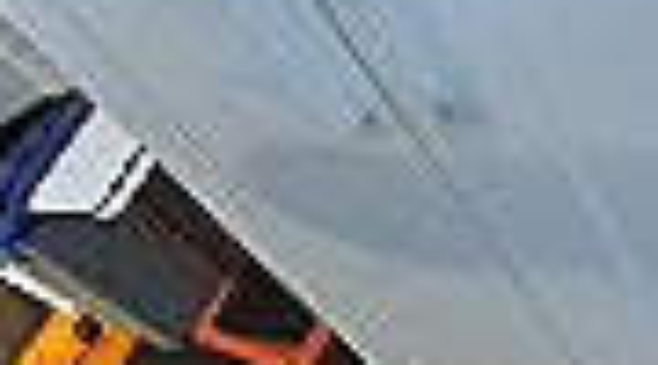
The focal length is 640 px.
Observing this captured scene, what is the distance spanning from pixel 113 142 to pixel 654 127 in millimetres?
1203

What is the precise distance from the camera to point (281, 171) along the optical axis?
0.636 m

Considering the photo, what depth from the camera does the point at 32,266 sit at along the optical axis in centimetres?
154.1

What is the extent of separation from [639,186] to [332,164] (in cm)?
25.5

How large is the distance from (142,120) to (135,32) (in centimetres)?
15.1

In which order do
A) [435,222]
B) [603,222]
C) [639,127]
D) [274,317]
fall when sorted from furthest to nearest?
[274,317] > [435,222] > [603,222] > [639,127]

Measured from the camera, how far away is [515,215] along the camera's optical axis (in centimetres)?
51.1

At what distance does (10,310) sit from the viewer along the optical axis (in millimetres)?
2369

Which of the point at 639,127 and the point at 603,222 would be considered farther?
the point at 603,222

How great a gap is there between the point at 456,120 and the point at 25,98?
1801mm

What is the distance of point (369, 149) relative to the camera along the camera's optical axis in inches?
20.83

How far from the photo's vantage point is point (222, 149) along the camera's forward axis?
656mm

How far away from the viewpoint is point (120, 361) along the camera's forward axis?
185.4 cm

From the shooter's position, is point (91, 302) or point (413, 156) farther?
point (91, 302)

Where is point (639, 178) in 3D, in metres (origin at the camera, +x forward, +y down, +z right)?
(0.408, -0.002, 0.192)

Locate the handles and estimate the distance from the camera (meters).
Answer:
(274, 18), 0.426 meters

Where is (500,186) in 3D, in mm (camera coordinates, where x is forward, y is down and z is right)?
(488, 3, 128)

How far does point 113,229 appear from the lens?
1.575 m
